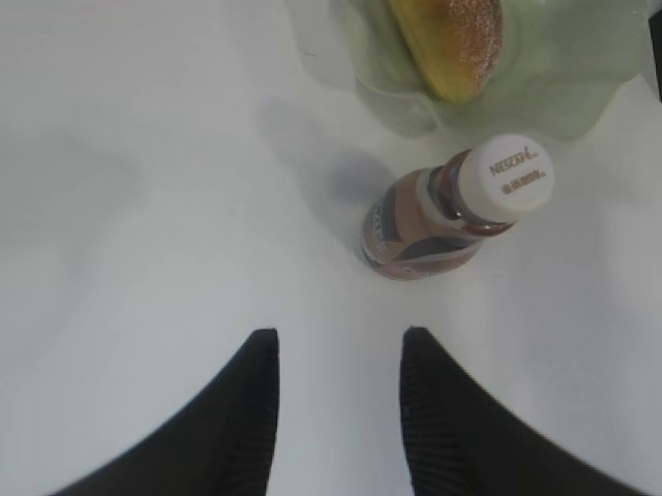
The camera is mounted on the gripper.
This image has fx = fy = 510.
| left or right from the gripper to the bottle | Right |
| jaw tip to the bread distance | 258 millimeters |
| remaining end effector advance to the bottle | 120 millimeters |
